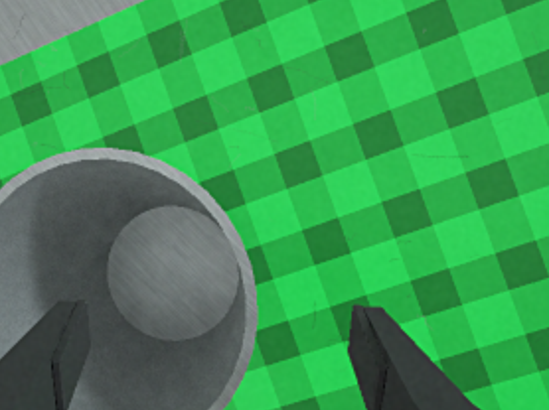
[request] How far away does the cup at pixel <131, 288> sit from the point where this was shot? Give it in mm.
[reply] Its depth is about 241 millimetres.
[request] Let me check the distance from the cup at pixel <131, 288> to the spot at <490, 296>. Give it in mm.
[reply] Looks like 140 millimetres.
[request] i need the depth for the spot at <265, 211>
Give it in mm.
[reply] Approximately 241 millimetres.
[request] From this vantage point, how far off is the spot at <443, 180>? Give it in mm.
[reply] It's 236 millimetres away.
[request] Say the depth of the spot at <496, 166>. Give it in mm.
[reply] The camera is 235 millimetres from the spot at <496, 166>.
